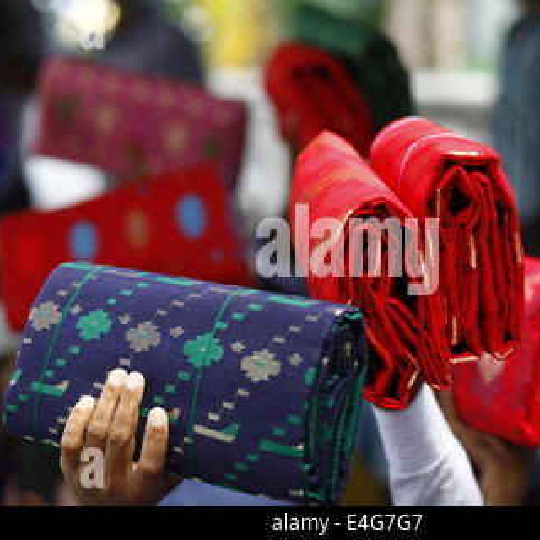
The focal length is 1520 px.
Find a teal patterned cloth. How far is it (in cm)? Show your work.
Location: (203, 375)
Endpoints: (24, 331), (358, 415)
Size in the image = √((358 − 24)² + (415 − 331)²) = 344 px
Real size ≈ 24.4 cm
Distance from the camera = focal length × real size ÷ size in the image = 1520 × 24.4 ÷ 344 = 107.8 cm
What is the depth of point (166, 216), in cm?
169.8
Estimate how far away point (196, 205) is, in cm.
171.9
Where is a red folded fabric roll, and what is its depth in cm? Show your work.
Location: (382, 289)
Endpoints: (314, 140), (436, 387)
Size in the image = √((436 − 314)² + (387 − 140)²) = 275 px
Real size ≈ 20.1 cm
Distance from the camera = focal length × real size ÷ size in the image = 1520 × 20.1 ÷ 275 = 111.1 cm
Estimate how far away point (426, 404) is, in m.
1.21
